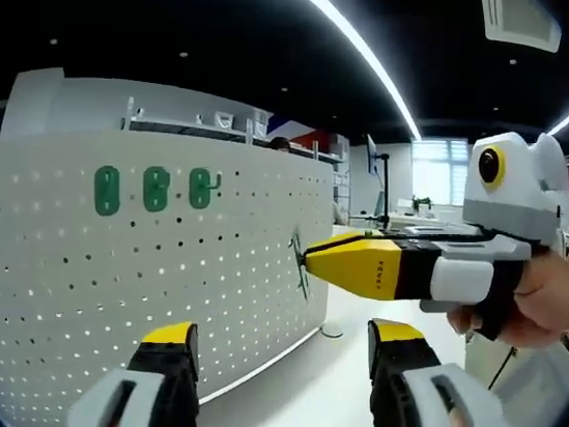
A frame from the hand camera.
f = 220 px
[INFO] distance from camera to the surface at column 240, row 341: 28 centimeters
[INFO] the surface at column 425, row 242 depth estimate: 10 centimeters
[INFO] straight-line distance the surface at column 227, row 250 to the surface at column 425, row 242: 22 centimeters
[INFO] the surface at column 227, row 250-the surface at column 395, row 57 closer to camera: The surface at column 227, row 250
